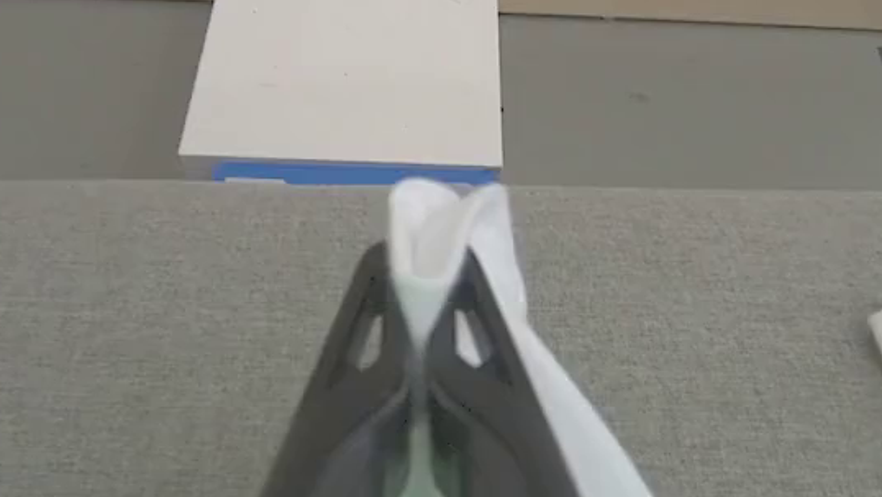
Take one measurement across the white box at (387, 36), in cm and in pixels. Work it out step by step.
Actual span ≈ 22.1 cm
Edge pixels: (208, 30), (498, 40)
Span in pixels = sqrt((498 - 208)^2 + (40 - 30)^2) = 290 px
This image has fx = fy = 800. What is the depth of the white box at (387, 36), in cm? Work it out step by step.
Distance from the camera = focal length * actual span / span in pixels = 800 * 22.1 / 290 = 61.0 cm
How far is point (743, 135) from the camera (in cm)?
75.3
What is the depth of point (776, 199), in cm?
27.7
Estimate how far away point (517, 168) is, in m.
0.732
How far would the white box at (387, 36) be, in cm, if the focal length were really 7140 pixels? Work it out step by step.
Distance from the camera = focal length * actual span / span in pixels = 7140 * 22.1 / 290 = 544.1 cm
